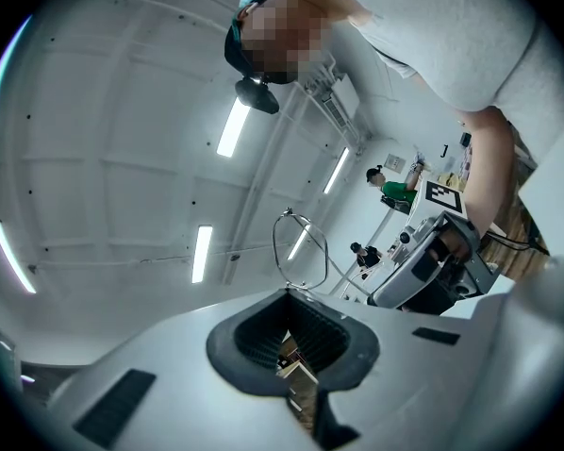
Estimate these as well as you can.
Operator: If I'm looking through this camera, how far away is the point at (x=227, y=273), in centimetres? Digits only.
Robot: 331
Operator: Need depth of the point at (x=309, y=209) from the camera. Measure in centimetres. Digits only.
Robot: 436
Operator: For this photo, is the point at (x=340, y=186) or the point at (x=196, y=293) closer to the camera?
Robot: point at (x=196, y=293)
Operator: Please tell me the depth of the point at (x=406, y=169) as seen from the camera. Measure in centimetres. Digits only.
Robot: 328
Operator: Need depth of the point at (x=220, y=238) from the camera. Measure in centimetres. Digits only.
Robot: 298
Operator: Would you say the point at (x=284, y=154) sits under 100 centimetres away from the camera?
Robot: nope
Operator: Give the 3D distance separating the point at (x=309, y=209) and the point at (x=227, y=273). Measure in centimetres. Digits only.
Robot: 296
